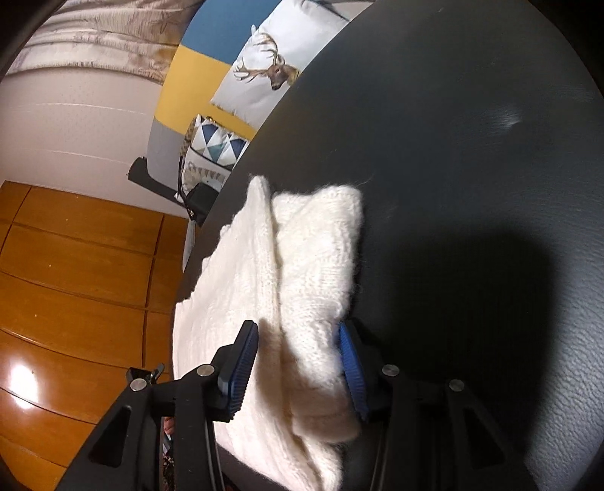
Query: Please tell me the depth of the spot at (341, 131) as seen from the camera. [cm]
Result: 15.8 cm
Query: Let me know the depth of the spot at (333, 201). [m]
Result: 0.134 m
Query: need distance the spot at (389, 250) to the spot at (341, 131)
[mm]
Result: 109 mm
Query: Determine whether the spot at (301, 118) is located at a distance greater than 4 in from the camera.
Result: Yes
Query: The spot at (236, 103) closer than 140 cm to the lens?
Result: Yes
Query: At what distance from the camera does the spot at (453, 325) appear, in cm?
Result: 7.4 cm
